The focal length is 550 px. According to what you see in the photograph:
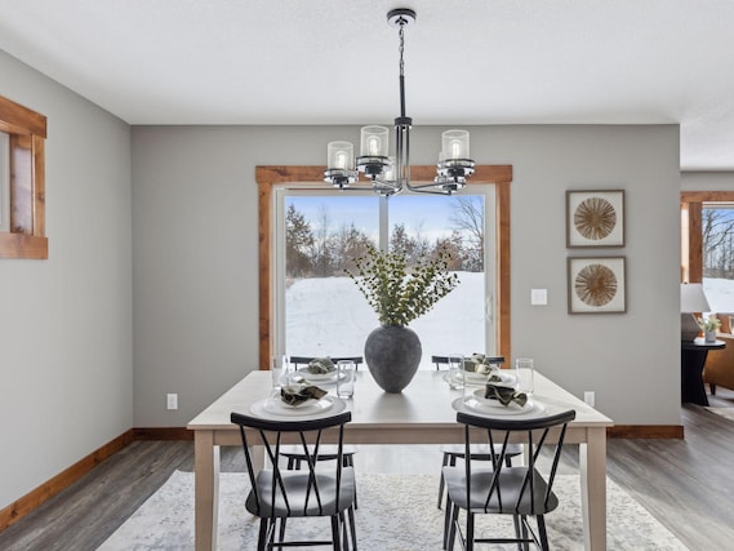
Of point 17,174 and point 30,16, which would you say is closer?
point 30,16

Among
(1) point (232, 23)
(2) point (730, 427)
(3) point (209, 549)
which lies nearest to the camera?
(3) point (209, 549)

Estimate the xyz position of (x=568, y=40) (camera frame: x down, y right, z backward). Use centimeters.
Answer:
(-114, 98, -268)

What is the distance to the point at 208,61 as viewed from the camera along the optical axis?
2981 mm

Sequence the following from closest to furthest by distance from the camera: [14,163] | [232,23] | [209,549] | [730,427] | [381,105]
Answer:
[209,549] → [232,23] → [14,163] → [381,105] → [730,427]

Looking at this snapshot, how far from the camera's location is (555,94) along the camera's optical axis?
351 cm

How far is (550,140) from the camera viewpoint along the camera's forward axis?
421cm

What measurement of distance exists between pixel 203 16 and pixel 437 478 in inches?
111

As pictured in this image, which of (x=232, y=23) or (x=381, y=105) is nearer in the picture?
(x=232, y=23)

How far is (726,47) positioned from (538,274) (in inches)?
75.6

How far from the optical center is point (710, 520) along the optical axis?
283 cm

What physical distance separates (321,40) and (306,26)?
164mm

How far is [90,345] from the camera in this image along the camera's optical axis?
3.69m

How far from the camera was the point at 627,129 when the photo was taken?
4.20 meters

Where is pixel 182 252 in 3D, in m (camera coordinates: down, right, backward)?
(-0.18, -1.40, -4.24)

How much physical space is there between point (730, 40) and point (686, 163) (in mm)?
3460

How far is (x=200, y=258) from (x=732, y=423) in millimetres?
4510

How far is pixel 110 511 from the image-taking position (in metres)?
3.01

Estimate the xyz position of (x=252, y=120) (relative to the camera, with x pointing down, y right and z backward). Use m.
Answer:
(-1.14, -0.84, -4.09)

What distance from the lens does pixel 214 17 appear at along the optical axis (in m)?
2.47

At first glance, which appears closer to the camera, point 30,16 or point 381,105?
point 30,16

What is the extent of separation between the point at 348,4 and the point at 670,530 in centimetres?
290

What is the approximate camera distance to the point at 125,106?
378 centimetres
